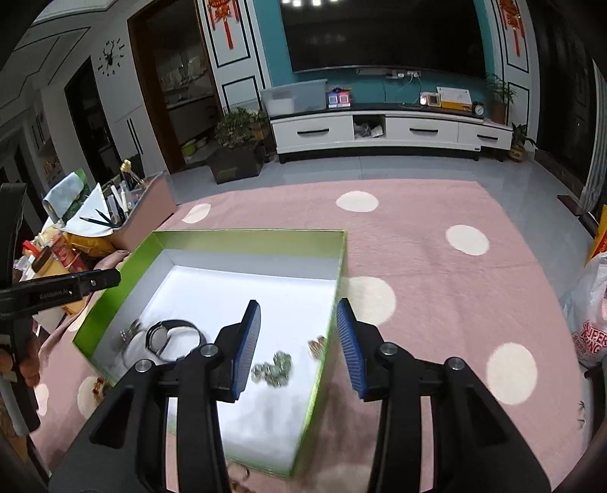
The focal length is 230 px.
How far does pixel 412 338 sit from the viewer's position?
0.19 m

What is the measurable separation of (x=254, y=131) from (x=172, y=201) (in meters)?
1.50

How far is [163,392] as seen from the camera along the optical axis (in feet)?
0.20

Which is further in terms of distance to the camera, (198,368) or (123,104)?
(123,104)

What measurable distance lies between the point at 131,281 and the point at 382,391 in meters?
0.32

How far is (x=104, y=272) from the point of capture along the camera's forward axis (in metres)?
0.17

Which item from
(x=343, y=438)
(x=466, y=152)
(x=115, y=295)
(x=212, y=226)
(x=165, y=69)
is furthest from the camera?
(x=165, y=69)

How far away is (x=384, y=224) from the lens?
33.0 centimetres

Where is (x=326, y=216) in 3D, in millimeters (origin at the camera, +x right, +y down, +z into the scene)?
(42, -48, 370)

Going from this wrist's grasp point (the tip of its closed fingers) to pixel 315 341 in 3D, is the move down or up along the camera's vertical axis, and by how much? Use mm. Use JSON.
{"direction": "down", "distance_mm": 50}

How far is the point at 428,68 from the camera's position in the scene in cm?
122.2

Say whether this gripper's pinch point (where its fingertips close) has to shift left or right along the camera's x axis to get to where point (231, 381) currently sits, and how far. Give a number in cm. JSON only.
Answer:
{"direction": "left", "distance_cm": 2.4}

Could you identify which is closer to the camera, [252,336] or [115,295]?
[252,336]

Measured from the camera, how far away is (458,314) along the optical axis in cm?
19.8

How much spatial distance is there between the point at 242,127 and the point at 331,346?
1.91 m

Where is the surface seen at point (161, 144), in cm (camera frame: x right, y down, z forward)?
(-155.0, -113.5, 209.5)

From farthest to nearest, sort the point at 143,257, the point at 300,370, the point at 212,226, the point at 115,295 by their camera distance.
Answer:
the point at 212,226 → the point at 143,257 → the point at 115,295 → the point at 300,370

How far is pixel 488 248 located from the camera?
9.87 inches

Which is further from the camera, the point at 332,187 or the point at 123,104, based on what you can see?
the point at 123,104

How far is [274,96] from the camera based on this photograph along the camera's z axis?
4.666 ft

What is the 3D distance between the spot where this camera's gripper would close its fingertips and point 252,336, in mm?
36

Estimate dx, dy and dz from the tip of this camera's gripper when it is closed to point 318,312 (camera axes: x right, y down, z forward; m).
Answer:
(0.018, 0.032, 0.108)

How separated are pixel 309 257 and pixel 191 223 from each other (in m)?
0.30

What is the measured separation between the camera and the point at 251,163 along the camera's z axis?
1.62 metres

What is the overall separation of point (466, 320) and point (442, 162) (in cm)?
168.8

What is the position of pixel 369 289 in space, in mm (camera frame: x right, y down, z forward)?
(77, 48, 249)

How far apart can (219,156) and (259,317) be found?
1.74m
